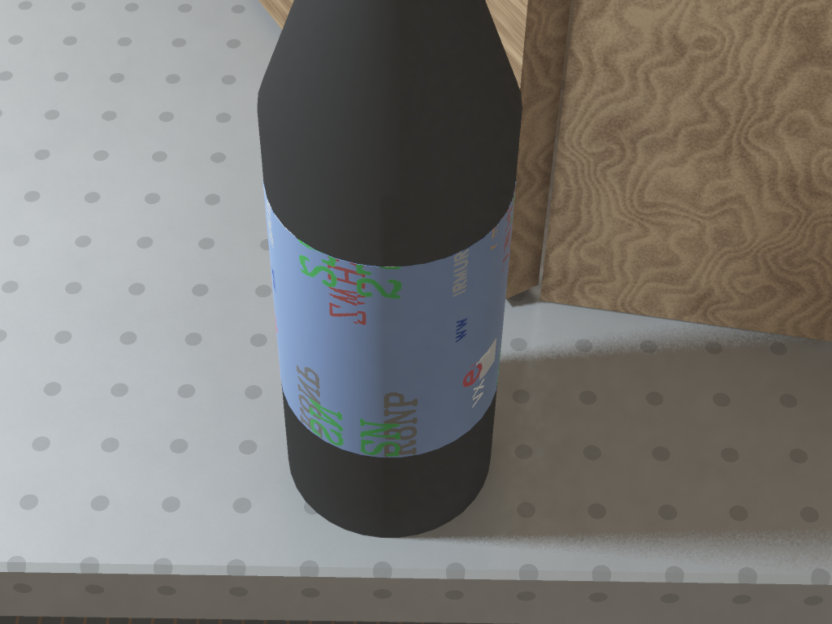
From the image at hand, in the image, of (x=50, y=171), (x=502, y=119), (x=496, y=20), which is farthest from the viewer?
(x=50, y=171)

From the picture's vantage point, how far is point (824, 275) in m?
0.453

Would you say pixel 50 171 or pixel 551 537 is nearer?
pixel 551 537

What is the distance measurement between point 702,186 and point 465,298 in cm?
11.0

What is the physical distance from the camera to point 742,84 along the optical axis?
0.404m

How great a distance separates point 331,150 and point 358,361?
0.217 ft

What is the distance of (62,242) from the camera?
49.9cm

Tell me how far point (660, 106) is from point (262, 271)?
0.147m

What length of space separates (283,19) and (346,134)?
255 millimetres

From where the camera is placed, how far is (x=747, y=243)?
0.448 metres

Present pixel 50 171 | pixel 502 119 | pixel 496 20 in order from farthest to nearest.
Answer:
pixel 50 171 → pixel 496 20 → pixel 502 119

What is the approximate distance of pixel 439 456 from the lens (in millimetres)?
402

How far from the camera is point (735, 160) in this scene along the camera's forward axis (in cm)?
42.4

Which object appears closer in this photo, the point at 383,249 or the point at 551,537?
the point at 383,249

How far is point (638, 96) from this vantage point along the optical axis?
0.413 m

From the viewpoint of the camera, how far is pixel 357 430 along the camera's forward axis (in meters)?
0.389

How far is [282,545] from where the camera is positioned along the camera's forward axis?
0.425 metres

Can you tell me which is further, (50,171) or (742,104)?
(50,171)

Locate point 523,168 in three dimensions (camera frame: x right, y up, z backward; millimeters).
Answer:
(31, 42, -437)

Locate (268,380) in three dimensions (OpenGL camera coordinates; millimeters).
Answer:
(-45, -21, -463)

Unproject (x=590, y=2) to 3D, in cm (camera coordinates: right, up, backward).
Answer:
(4.5, 8.1, -39.2)

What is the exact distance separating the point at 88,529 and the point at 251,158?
15.6cm

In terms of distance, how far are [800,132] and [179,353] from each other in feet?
0.648
